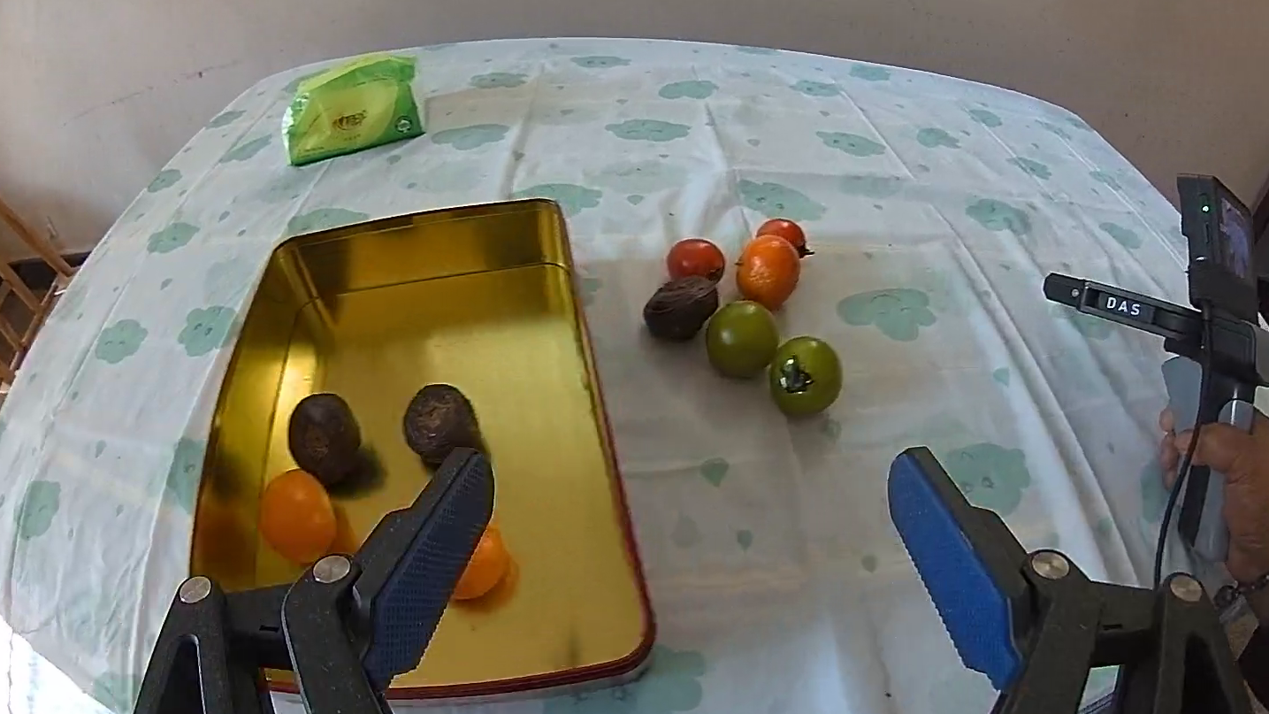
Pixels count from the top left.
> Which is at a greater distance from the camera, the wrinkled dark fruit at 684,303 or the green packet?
green packet
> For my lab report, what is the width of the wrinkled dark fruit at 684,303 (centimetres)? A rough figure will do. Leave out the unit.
4
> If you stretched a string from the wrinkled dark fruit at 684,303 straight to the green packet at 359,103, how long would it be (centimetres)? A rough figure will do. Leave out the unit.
35
